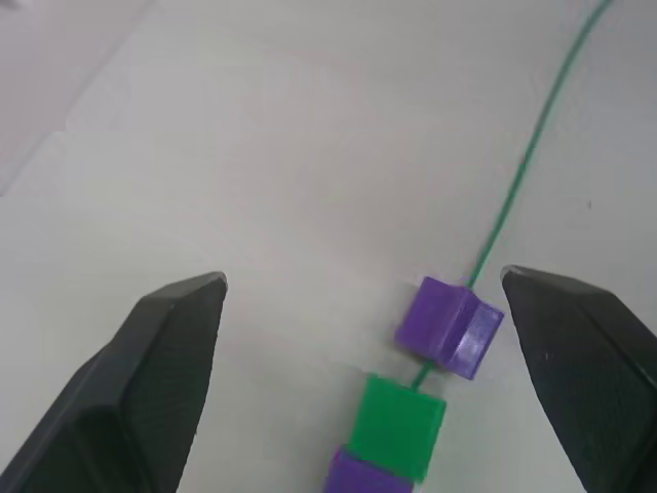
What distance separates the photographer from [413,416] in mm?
138

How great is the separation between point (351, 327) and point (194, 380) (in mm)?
121

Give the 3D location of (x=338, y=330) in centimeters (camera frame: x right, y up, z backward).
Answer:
(0.4, -4.1, -19.5)

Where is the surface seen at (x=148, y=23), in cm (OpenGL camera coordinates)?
(-14.9, 18.4, -33.0)

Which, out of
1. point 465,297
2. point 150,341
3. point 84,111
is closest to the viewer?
point 150,341

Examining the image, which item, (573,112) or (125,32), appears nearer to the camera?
(573,112)

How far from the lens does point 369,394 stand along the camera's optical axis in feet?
0.48

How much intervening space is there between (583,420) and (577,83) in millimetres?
210

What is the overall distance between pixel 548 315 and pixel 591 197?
5.71 inches

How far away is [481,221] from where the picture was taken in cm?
20.1

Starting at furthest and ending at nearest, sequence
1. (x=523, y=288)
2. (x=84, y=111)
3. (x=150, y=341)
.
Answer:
(x=84, y=111)
(x=523, y=288)
(x=150, y=341)

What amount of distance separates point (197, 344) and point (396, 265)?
0.442 feet

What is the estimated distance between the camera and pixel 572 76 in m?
0.22

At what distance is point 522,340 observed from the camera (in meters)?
0.10

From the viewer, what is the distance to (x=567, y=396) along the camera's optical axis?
0.246 feet

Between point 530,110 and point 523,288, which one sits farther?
point 530,110

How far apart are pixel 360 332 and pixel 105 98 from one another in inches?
10.69

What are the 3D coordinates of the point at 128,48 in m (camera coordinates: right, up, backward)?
(-0.162, 0.160, -0.325)

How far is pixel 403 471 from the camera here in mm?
135

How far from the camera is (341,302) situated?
0.657 ft

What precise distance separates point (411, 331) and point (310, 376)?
5.2cm

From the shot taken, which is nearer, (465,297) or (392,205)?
(465,297)

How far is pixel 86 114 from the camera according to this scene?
31.0 centimetres
